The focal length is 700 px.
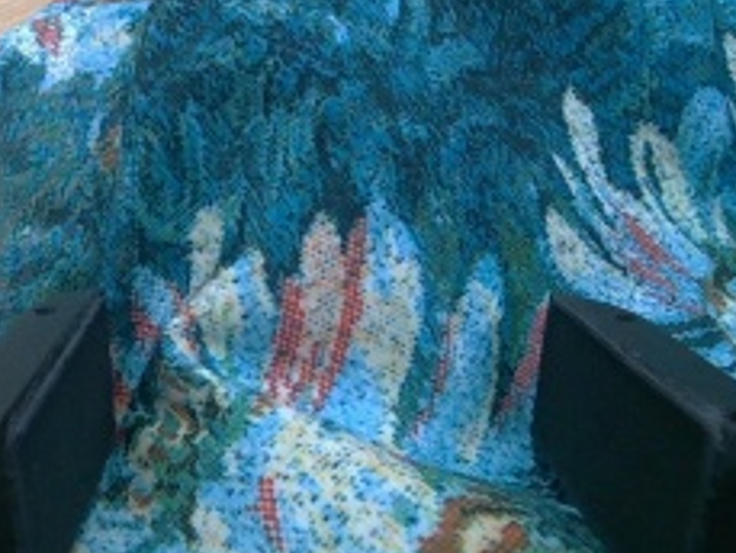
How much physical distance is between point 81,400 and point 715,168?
0.109 m

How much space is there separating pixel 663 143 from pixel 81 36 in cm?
9.9

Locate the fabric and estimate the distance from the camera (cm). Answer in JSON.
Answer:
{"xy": [422, 236], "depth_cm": 10.1}

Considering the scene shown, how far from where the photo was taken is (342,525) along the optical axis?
7.5cm

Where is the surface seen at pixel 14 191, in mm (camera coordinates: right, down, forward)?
(-51, -13, 96)

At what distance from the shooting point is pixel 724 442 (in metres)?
0.069

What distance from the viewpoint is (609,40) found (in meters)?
0.124

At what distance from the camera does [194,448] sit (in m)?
0.080

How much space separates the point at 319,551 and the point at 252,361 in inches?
1.03

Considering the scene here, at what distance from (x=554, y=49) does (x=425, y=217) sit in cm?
4.3

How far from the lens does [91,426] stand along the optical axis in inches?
3.05

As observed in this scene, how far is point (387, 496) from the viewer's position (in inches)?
3.08

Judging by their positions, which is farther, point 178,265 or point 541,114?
point 541,114

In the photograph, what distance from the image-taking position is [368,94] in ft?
0.342

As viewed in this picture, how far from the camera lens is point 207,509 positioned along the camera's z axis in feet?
0.247

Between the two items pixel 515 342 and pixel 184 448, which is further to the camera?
pixel 515 342

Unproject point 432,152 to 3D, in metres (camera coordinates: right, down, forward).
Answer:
(0.009, -0.018, 0.105)

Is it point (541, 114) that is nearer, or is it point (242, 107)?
point (242, 107)
